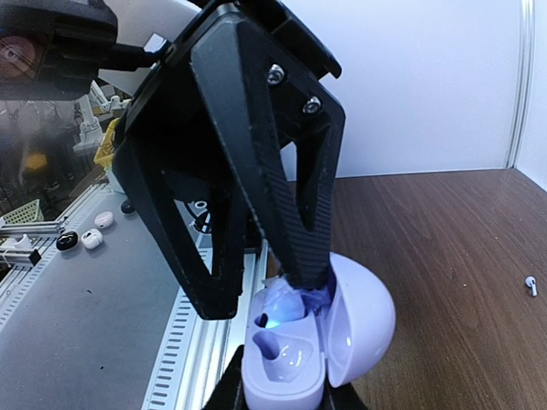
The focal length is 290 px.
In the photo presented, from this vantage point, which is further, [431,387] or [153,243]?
[153,243]

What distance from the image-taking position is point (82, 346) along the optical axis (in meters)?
0.305

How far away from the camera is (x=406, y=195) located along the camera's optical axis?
573 mm

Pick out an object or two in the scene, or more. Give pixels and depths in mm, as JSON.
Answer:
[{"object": "lid", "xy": [363, 316], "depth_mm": 60}, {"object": "lavender earbud", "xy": [286, 303], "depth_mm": 78}]

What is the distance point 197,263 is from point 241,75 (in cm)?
6.3

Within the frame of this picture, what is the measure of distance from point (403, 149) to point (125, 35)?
2.319 ft

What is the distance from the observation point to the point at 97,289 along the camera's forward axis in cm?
40.3

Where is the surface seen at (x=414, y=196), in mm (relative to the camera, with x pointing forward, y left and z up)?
(566, -287, 13)

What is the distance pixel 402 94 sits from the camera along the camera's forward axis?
61.4cm

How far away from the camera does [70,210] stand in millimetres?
652

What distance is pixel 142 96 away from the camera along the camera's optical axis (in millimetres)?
104

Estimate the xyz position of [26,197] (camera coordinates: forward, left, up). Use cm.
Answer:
(242.5, 283.9, 6.1)

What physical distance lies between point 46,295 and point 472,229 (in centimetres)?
78.3

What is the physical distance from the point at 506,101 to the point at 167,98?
0.885 metres

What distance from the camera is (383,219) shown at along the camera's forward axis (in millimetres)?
510

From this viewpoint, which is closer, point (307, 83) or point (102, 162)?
point (307, 83)

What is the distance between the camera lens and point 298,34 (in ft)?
0.331

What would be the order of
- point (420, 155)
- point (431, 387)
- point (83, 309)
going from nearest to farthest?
point (431, 387)
point (83, 309)
point (420, 155)
